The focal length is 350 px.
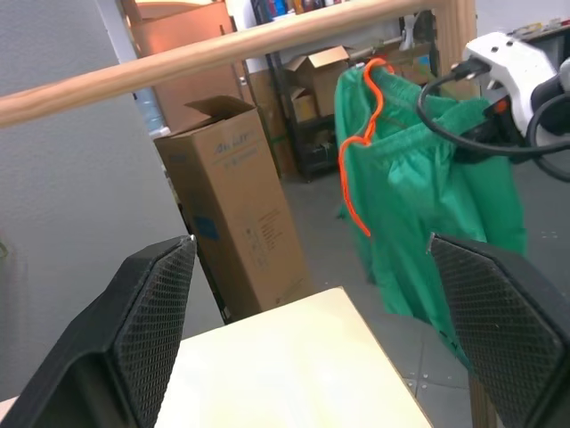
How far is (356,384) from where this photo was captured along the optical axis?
12.29 inches

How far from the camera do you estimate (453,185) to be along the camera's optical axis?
1.128 feet

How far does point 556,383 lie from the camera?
60 millimetres

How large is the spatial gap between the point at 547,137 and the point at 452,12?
0.200 meters

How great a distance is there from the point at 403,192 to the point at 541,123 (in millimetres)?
127

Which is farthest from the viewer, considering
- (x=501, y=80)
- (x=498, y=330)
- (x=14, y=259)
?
(x=14, y=259)

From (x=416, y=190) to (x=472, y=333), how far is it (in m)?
0.284

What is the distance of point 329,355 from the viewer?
13.87 inches

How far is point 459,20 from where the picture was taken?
0.386 m

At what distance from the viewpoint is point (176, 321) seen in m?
0.088

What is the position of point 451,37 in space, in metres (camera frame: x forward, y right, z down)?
(0.398, 0.194, -0.204)

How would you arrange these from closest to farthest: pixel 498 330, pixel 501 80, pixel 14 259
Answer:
pixel 498 330 → pixel 501 80 → pixel 14 259

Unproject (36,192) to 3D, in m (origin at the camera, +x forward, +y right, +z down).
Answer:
(0.534, -0.375, -0.035)

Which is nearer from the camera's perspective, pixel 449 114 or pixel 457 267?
pixel 457 267

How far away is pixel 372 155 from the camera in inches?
14.48

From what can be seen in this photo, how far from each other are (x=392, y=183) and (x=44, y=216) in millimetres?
517

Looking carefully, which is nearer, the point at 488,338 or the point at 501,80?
the point at 488,338

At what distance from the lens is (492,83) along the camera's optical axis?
310 millimetres

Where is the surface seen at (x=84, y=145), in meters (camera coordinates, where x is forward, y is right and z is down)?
(0.577, -0.326, -0.114)

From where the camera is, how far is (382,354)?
33.1cm

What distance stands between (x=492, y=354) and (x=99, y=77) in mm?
395

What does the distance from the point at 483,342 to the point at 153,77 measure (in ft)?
1.194

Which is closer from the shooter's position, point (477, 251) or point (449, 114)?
point (477, 251)
